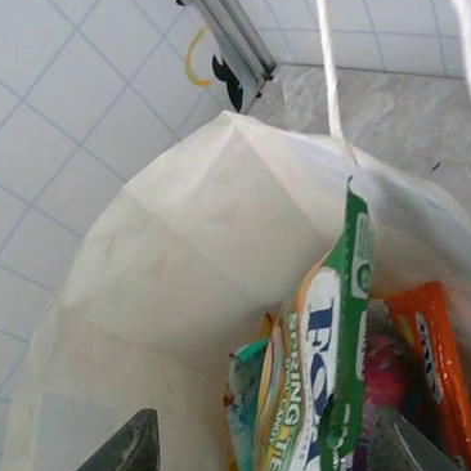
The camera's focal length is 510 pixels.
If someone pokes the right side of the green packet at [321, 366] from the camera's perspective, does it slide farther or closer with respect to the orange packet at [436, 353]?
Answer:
Farther
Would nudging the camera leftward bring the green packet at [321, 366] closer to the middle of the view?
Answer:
No
